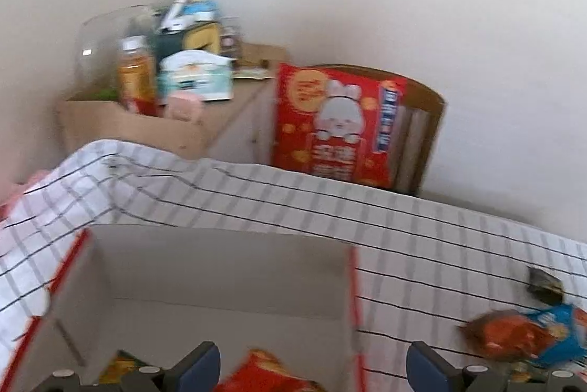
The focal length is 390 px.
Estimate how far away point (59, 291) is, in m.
0.299
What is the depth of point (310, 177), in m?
0.634
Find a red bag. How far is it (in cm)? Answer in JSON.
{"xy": [337, 118], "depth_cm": 101.5}
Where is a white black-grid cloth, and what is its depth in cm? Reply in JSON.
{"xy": [436, 265], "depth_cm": 50.9}
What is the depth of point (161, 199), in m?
0.562
